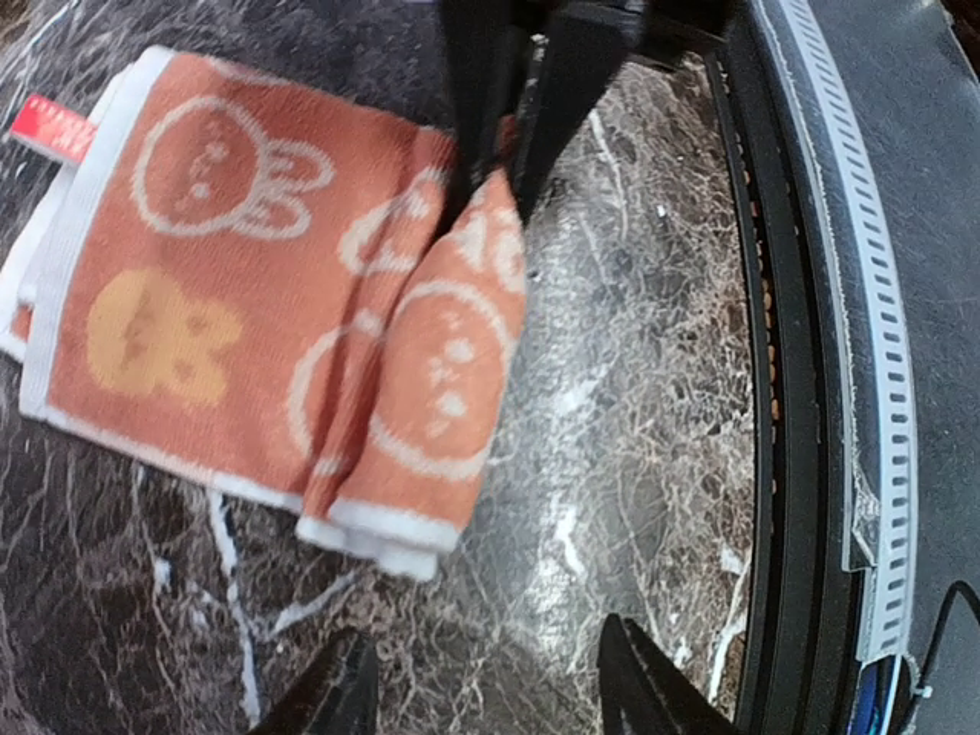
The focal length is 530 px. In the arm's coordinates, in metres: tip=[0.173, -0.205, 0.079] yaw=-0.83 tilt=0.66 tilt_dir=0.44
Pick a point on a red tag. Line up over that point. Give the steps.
Red tag: at (49, 129)
Going straight down, the gripper lands at: (439, 583)
Gap right in the image: about -0.152 m
Gap up in the image: about 0.150 m
Image right, in the arm's axes = (cos(yaw), sin(yaw)) = (cos(-0.83), sin(-0.83)) = (0.675, -0.738)
Image up, in the arm's axes = (-sin(yaw), cos(yaw)) = (0.738, 0.675)
Move = gap right * image right + gap up * image up = -0.152 * (0.675, -0.738) + 0.150 * (0.738, 0.675) = (0.008, 0.213) m
Target = tip + move = (0.173, -0.205) + (0.008, 0.213) = (0.181, 0.008) m
Length of the move = sqrt(0.008^2 + 0.213^2) = 0.213 m
Lined up before moving (within 0.02 m)? 0.213 >= 0.02, so no
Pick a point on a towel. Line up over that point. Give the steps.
Towel: at (253, 320)
Going straight down, the gripper lands at: (439, 583)
Gap right in the image: about -0.059 m
Gap up in the image: about 0.079 m
Image right, in the arm's axes = (cos(yaw), sin(yaw)) = (cos(-0.83), sin(-0.83)) = (0.675, -0.738)
Image up, in the arm's axes = (-sin(yaw), cos(yaw)) = (0.738, 0.675)
Move = gap right * image right + gap up * image up = -0.059 * (0.675, -0.738) + 0.079 * (0.738, 0.675) = (0.018, 0.097) m
Target = tip + move = (0.173, -0.205) + (0.018, 0.097) = (0.191, -0.108) m
Length of the move = sqrt(0.018^2 + 0.097^2) = 0.099 m
Lined up before moving (within 0.02 m)? 0.099 >= 0.02, so no
